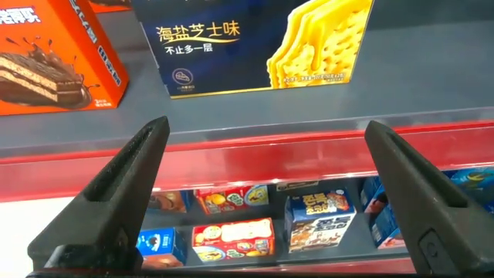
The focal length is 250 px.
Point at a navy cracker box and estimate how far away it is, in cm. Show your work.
Location: (232, 45)
Endpoints: (151, 49), (358, 49)
Apparent span = 358 - 151 = 207 px
True span ~ 20.0 cm
Distance from the camera = focal length * true span / apparent span = 250 * 20.0 / 207 = 24.2 cm
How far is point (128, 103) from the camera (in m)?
0.280
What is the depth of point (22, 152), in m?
0.245
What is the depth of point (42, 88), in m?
0.254
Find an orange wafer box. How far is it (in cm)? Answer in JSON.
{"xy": [64, 74], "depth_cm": 24.5}
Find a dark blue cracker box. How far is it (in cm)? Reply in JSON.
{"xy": [319, 212], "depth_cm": 44.7}
